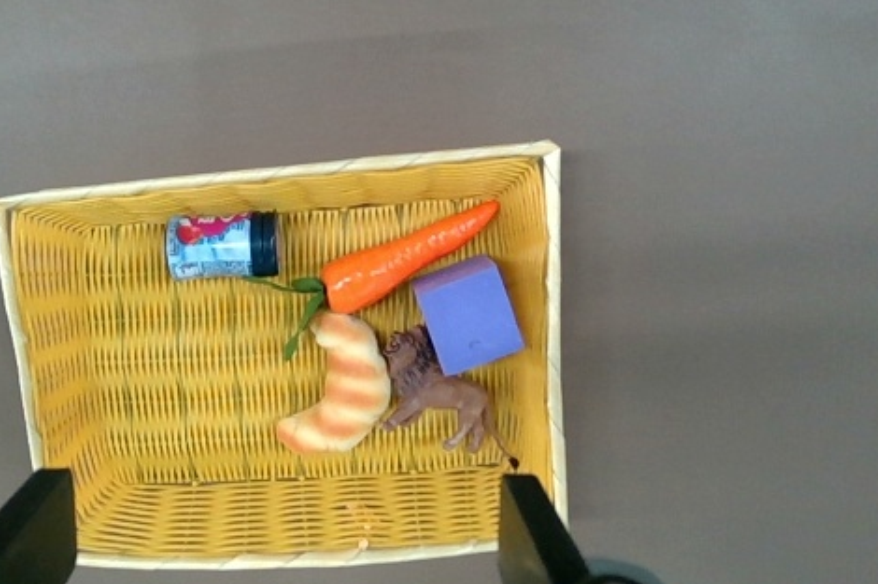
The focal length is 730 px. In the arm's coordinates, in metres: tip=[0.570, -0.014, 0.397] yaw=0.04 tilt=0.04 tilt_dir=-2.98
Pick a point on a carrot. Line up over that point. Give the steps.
Carrot: at (357, 278)
Spot straight below the gripper: (346, 243)
Error right in the image ≈ 0.008 m
Error up in the image ≈ -0.022 m
Image right, in the arm's axes = (cos(yaw), sin(yaw)) = (cos(0.04), sin(0.04)) = (0.999, 0.040)
Image up, in the arm's axes = (-sin(yaw), cos(yaw)) = (-0.040, 0.999)
Move = error right * image right + error up * image up = 0.008 * (0.999, 0.040) + (-0.022) * (-0.040, 0.999) = (0.009, -0.022) m
Target = tip + move = (0.570, -0.014) + (0.009, -0.022) = (0.579, -0.036) m
Distance to move = sqrt(0.009^2 + (-0.022)^2) = 0.024 m
Already lined up (within 0.02 m)? 0.024 >= 0.02, so no
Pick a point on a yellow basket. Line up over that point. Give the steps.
Yellow basket: at (157, 383)
Spot straight below the gripper: (346, 243)
Error right in the image ≈ -0.152 m
Error up in the image ≈ -0.112 m
Image right, in the arm's axes = (cos(yaw), sin(yaw)) = (cos(0.04), sin(0.04)) = (0.999, 0.040)
Image up, in the arm's axes = (-sin(yaw), cos(yaw)) = (-0.040, 0.999)
Move = error right * image right + error up * image up = -0.152 * (0.999, 0.040) + (-0.112) * (-0.040, 0.999) = (-0.147, -0.118) m
Target = tip + move = (0.570, -0.014) + (-0.147, -0.118) = (0.423, -0.132) m
Distance to move = sqrt((-0.147)^2 + (-0.118)^2) = 0.189 m
Already lined up (within 0.02 m)? 0.189 >= 0.02, so no
